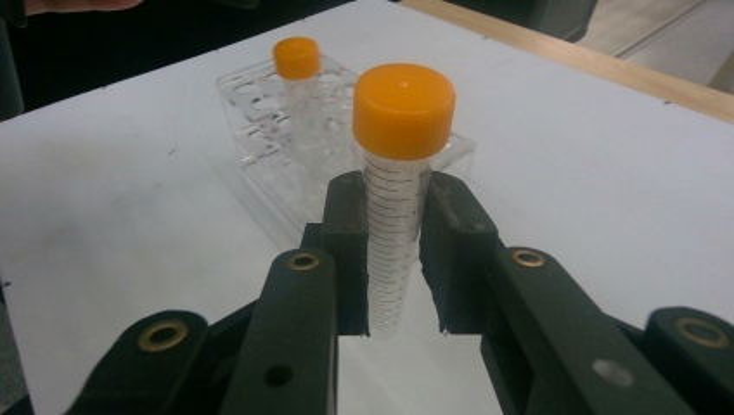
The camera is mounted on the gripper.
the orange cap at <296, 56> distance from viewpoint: 16.4 cm
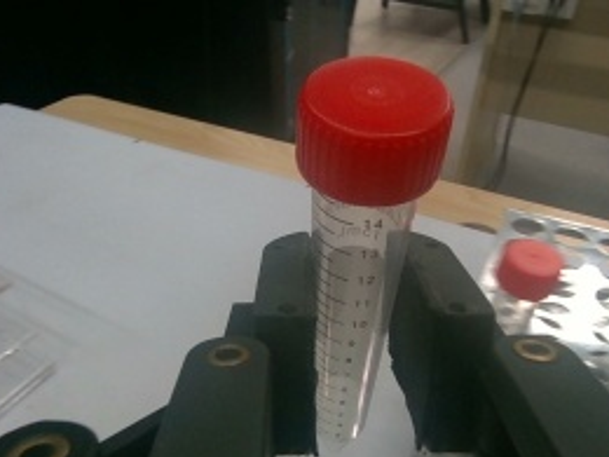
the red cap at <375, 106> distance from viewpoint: 6.3 cm
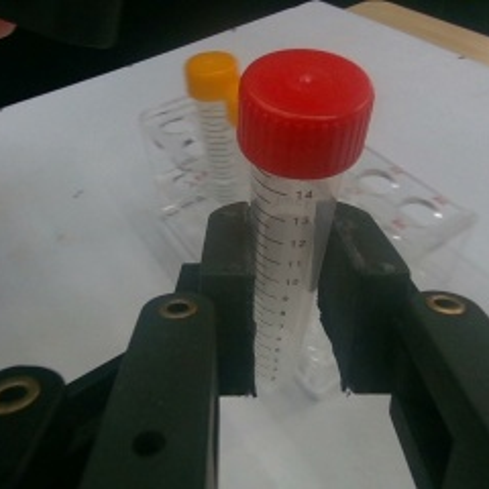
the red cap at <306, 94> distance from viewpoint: 6.4 cm
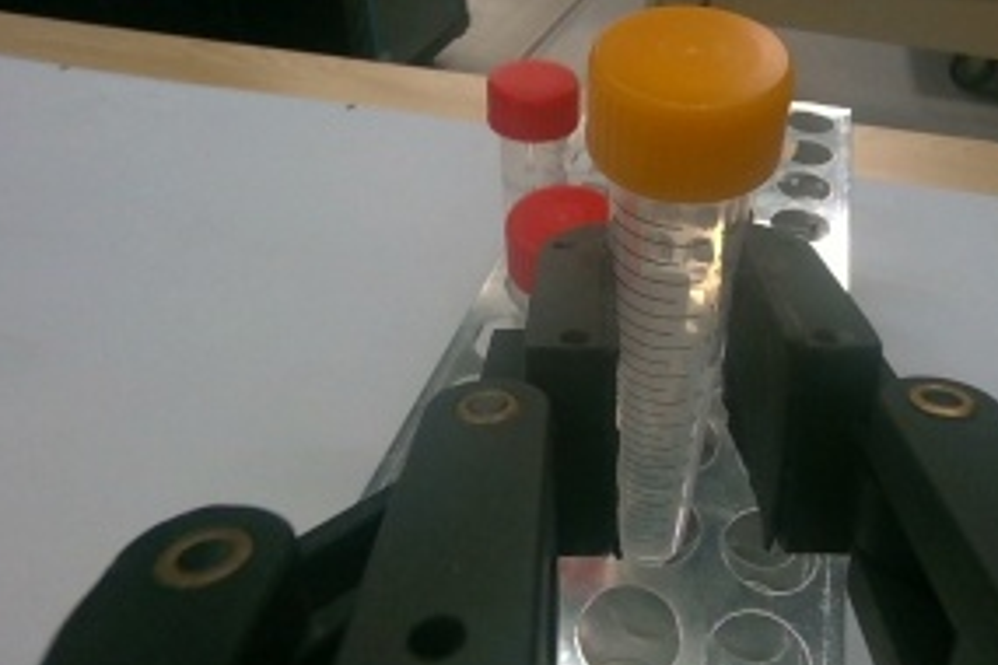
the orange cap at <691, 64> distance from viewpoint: 6.9 cm
